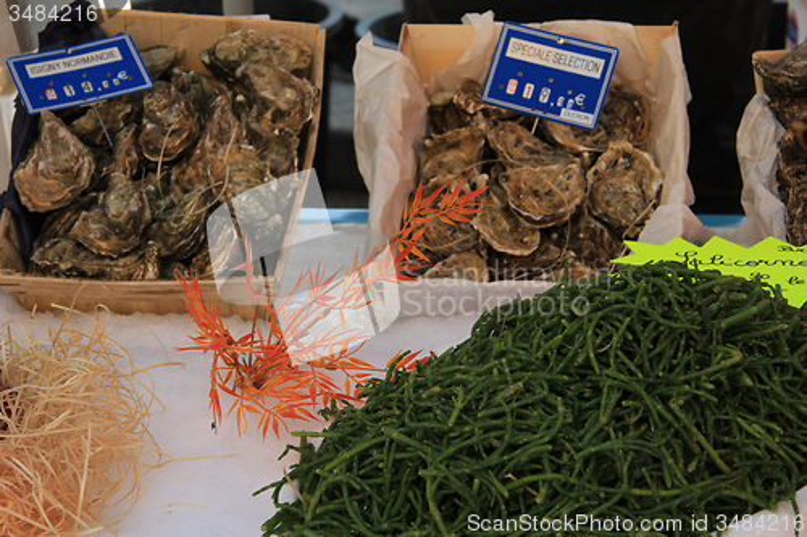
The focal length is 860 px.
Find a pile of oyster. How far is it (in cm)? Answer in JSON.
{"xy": [168, 162], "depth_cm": 80.7}
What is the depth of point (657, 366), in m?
0.526
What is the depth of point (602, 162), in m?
0.793
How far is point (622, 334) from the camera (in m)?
0.530
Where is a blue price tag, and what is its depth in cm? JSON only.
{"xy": [79, 74], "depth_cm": 79.6}
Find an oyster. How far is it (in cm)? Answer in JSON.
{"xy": [96, 263], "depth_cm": 71.7}
